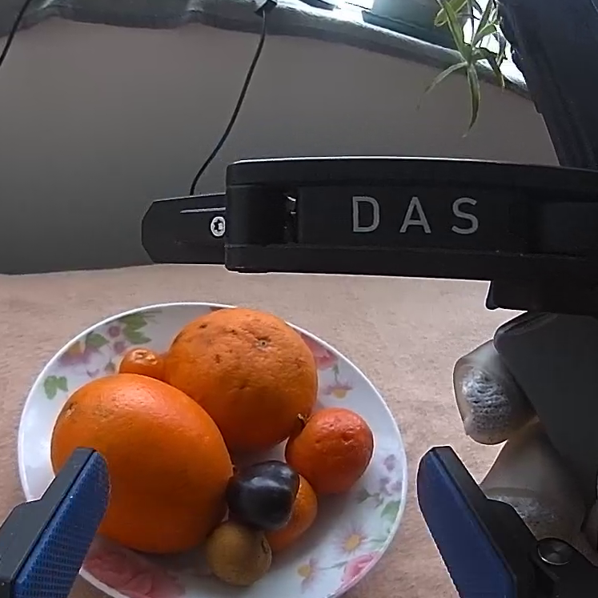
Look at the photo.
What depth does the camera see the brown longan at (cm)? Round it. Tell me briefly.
16 cm.

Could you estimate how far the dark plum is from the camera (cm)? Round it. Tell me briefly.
Around 17 cm.

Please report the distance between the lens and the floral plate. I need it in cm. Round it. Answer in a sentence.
The camera is 22 cm from the floral plate.

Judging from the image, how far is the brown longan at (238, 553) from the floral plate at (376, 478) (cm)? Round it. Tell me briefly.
9 cm

